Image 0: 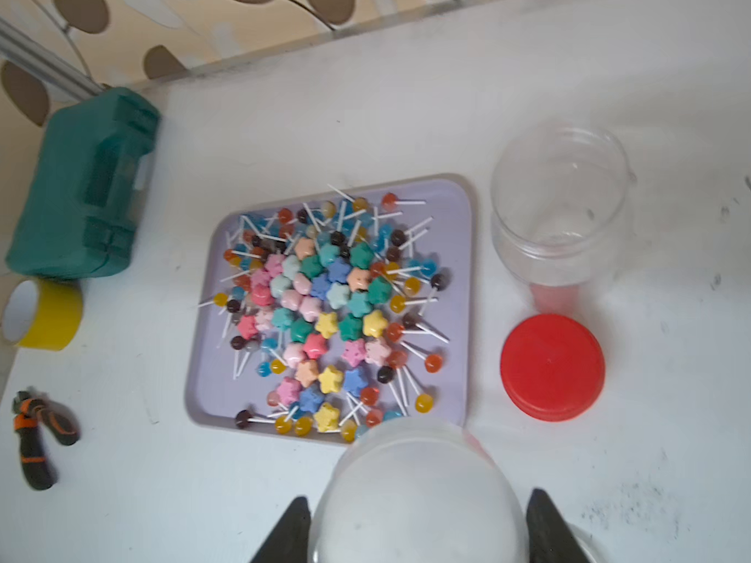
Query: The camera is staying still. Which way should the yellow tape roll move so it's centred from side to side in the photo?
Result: right
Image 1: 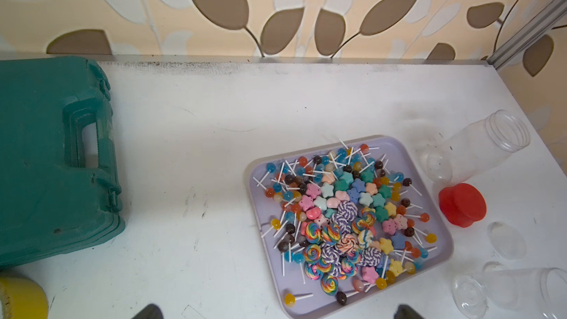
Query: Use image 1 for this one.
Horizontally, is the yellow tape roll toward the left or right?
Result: left
